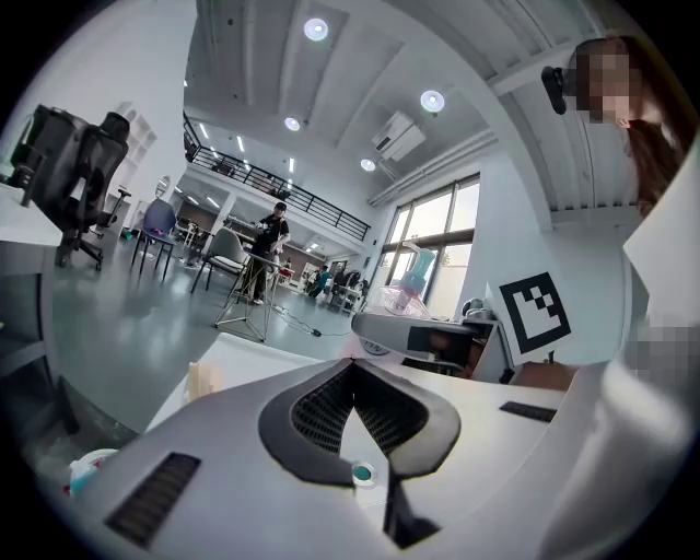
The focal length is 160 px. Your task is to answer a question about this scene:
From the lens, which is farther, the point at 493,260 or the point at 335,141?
the point at 335,141

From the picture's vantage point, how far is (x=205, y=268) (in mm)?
2594

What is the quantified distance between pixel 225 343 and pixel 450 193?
519.5 centimetres

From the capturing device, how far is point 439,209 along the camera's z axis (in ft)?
13.221

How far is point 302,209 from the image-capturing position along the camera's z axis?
19.219 feet

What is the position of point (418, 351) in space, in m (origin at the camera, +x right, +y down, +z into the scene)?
(0.057, 0.062, 0.129)

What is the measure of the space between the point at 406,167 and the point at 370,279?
406.5 cm

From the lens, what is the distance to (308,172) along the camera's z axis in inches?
227.64

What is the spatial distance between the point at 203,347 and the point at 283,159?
7.692 meters

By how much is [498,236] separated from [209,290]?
168.02 inches

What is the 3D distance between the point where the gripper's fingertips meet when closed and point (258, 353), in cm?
28.7

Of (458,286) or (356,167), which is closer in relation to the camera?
(458,286)

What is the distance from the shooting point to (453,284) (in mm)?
2974

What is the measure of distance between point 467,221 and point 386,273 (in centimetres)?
271.8

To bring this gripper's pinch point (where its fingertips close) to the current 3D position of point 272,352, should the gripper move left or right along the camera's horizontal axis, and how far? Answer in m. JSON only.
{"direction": "left", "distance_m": 0.176}

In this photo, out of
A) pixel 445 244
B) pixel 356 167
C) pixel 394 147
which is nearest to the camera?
pixel 445 244

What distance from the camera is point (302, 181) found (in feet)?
19.197

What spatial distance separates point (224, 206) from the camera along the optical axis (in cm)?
441.4

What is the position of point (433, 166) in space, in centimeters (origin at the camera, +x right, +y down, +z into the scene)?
(226.8, -307.9, 380.2)

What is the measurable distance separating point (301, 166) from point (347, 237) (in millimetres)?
3445

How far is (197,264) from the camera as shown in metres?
2.510

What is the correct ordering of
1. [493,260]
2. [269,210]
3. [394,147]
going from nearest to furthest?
[493,260], [394,147], [269,210]

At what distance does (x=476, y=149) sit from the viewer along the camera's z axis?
271.0cm

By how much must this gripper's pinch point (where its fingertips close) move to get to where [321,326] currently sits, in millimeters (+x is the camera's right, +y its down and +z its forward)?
(-482, 704, 2412)

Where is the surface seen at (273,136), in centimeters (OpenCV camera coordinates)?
(-298.7, -550.5, 490.9)

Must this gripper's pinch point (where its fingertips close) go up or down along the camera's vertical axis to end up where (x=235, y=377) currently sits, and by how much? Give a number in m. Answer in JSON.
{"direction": "down", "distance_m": 0.101}

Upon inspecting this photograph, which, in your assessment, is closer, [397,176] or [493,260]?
[493,260]
